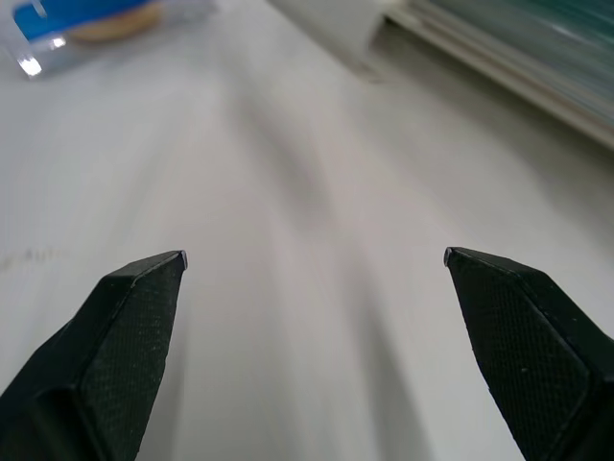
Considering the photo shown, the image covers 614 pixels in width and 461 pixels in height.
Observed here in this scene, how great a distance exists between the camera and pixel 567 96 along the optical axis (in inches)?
7.41

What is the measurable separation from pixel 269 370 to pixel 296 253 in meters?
0.054

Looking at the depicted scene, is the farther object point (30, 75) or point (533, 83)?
point (30, 75)

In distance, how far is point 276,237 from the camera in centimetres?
17.7

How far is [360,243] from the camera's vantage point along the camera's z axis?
0.563ft

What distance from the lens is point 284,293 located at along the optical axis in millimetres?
158

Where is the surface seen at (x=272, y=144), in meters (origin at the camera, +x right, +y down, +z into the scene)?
(-0.016, -0.048, 0.219)

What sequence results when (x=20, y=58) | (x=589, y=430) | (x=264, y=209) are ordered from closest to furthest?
1. (x=589, y=430)
2. (x=264, y=209)
3. (x=20, y=58)

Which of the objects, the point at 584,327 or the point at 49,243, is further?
the point at 49,243

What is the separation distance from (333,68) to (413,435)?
0.769ft

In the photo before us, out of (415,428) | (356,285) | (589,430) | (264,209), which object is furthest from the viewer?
(264,209)

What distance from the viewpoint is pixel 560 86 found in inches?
7.49

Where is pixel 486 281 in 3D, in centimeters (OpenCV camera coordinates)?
(4.1, 1.2, 8.2)

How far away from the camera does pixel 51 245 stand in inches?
7.15

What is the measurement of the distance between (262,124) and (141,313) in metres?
0.177

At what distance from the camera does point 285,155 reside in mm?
213

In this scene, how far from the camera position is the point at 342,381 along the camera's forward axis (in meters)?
0.134

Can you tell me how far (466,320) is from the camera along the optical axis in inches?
3.61

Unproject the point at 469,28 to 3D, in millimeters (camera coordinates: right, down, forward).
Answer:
(100, -118, 224)

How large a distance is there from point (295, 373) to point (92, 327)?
0.088m

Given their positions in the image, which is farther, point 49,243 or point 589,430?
point 49,243

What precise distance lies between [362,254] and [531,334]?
0.102m

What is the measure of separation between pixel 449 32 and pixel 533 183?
4.32 inches
